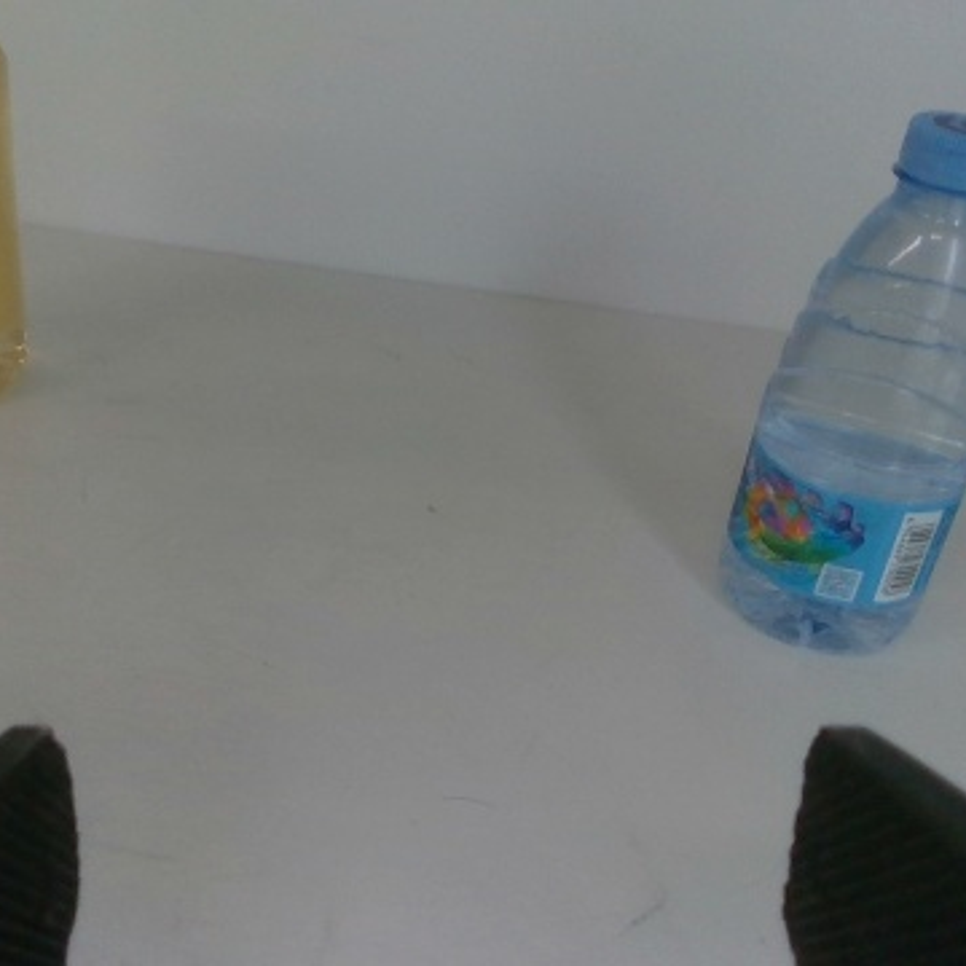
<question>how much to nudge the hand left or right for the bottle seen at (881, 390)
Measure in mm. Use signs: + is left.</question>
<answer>-139</answer>
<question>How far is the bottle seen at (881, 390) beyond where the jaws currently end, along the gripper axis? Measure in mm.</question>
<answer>242</answer>
